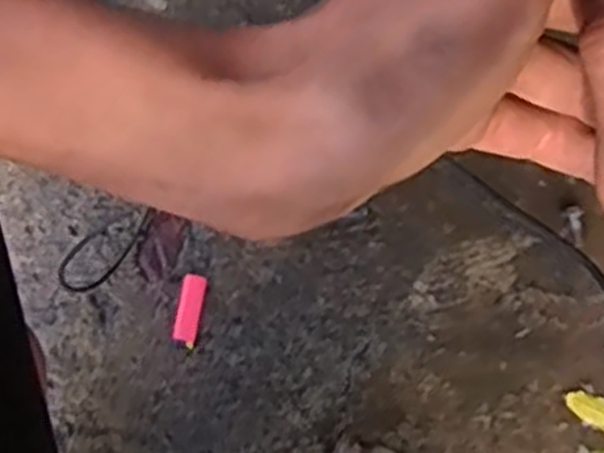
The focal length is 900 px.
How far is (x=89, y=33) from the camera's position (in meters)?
0.18

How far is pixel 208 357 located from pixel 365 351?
0.515 ft

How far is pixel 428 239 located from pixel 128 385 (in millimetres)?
339

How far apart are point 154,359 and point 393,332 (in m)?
0.24

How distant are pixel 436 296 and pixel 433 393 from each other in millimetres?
98

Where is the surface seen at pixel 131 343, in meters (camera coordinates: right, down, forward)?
(-0.171, 0.117, 0.895)

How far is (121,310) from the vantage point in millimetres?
903

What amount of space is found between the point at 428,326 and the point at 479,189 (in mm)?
156

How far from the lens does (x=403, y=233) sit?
3.047 feet

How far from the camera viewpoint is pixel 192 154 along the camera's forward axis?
0.19 meters

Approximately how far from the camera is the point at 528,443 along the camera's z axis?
0.88 metres

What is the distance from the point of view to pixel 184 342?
88.9 cm

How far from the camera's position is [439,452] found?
0.87m

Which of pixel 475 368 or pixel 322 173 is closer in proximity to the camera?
pixel 322 173

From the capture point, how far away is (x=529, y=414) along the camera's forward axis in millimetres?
889

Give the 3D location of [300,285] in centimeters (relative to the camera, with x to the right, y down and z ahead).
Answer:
(-0.2, 6.0, 90.5)

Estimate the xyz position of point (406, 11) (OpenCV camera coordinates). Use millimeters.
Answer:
(21, -42, 178)

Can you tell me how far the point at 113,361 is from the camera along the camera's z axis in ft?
2.92

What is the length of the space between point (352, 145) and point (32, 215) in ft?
2.61

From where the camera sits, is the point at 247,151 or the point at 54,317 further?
the point at 54,317

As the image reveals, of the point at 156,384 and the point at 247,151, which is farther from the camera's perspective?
the point at 156,384
